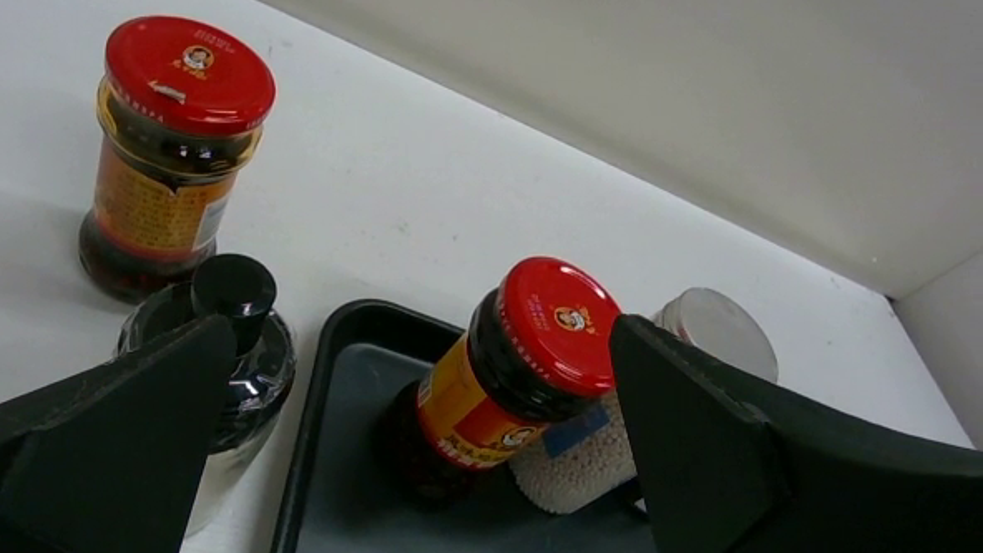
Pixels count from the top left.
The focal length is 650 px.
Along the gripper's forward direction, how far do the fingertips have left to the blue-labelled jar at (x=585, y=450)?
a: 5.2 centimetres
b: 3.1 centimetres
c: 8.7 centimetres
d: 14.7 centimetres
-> a
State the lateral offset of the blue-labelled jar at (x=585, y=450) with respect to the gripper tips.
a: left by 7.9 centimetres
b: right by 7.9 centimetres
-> b
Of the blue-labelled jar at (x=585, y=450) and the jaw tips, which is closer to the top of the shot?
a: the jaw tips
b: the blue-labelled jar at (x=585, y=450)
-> a
